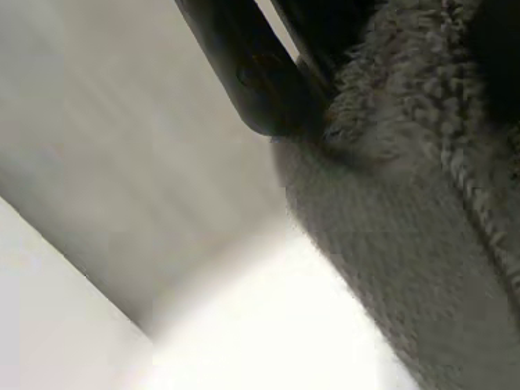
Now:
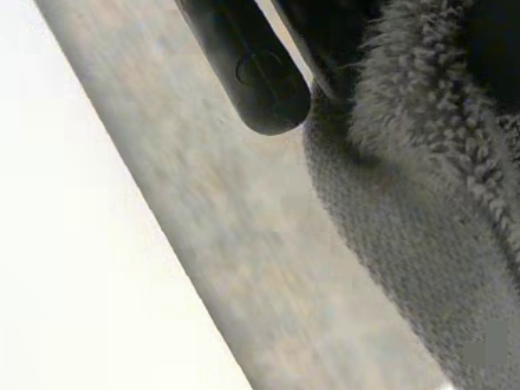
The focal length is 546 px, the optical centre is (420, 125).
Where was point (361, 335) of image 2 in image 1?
[180, 144]
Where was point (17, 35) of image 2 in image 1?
out of view
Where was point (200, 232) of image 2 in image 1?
out of view
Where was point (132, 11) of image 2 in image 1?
out of view
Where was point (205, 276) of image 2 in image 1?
out of view
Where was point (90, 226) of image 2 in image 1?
out of view
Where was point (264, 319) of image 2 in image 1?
[36, 140]
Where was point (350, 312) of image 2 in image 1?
[159, 117]
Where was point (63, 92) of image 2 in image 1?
out of view
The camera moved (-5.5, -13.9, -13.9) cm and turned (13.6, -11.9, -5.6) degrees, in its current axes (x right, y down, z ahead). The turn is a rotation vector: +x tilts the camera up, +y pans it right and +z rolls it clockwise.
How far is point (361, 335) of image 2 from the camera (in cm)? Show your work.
Same point in image 1: (180, 144)
Lens distortion: small
Corrected for the turn = (180, 144) rotated by (-13.6, 11.9, 5.6) degrees = (294, 254)
Disparity in y = 254 - 335 = -81 px
Pixels from centre = 254 - 125 = 129 px
Depth = (focal length * move down - pixels from centre * move ahead) / disparity = (546 * (-13.9) - 129 * (-13.9)) / (-81) = (-7589.4 - (-1793.1)) / (-81) = -5796.3 / (-81) = 71.6 cm
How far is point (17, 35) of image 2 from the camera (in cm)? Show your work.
Same point in image 1: out of view, so can't triangulate
Estimated depth: about 63.5 cm
